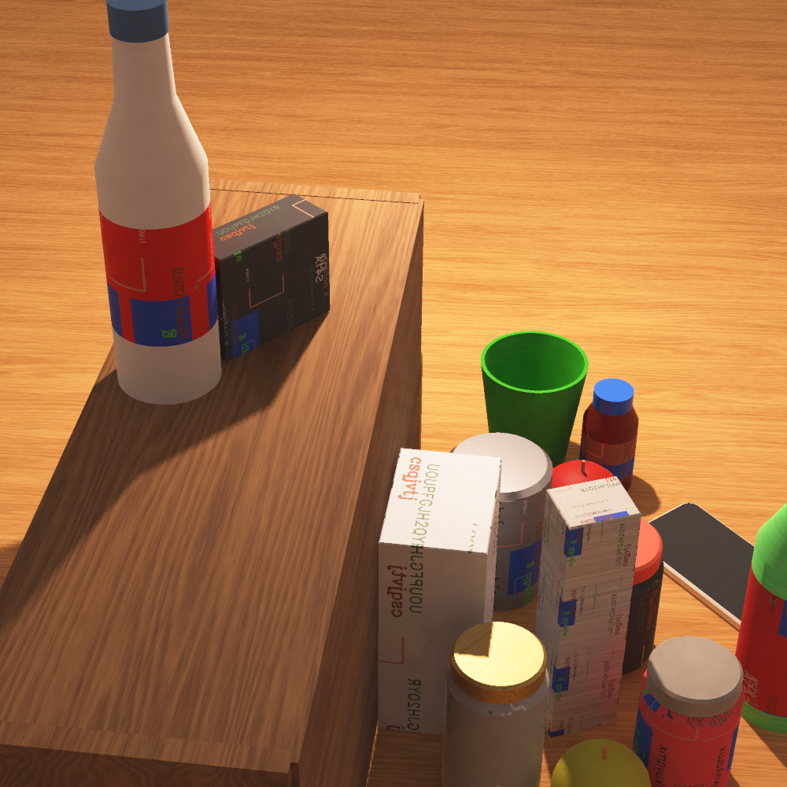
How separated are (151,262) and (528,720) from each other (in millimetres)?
347

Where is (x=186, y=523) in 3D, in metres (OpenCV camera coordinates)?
(-0.107, 0.067, 0.871)

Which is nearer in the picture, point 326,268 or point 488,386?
point 326,268

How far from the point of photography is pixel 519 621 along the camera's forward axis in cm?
118.5

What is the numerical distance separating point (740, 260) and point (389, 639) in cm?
67.5

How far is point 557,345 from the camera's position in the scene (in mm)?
1309

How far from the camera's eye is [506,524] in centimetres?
113.8

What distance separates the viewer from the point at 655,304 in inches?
59.58

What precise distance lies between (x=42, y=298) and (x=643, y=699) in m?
0.730

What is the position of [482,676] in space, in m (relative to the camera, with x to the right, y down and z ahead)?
(0.051, 0.164, 0.977)

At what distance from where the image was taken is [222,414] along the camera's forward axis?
94.7cm

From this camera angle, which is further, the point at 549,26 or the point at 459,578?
the point at 549,26

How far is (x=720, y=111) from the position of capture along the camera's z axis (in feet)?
5.978

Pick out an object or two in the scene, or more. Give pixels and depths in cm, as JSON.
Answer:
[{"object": "bottle", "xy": [156, 219], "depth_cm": 88.3}]

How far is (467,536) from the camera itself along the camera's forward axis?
1.013 metres

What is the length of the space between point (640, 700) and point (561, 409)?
29.2 cm

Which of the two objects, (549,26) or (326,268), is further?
(549,26)

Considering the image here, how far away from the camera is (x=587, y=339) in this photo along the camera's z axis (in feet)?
4.817
